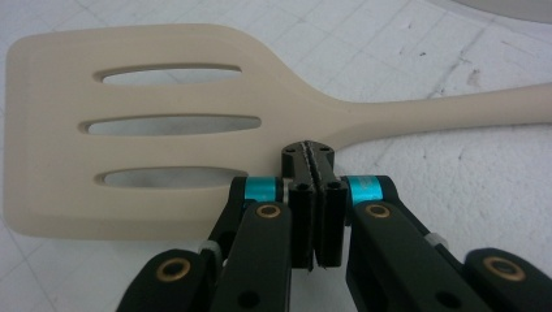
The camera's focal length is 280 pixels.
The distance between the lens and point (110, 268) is 10.5 centimeters.
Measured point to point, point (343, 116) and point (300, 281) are 5.9 centimeters apart.
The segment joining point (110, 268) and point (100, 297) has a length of 1.0 centimeters.
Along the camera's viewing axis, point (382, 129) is 11.4 centimeters out.
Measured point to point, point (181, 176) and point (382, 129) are 8.2 centimeters apart.
